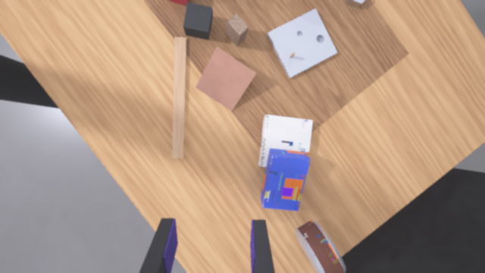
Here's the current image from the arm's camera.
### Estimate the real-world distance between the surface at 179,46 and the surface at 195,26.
46mm

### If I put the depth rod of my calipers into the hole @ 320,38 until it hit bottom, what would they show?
8mm

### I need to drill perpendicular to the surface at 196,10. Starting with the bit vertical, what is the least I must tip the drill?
0°

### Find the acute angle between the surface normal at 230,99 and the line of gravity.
35°

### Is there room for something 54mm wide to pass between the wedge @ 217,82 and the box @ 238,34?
no

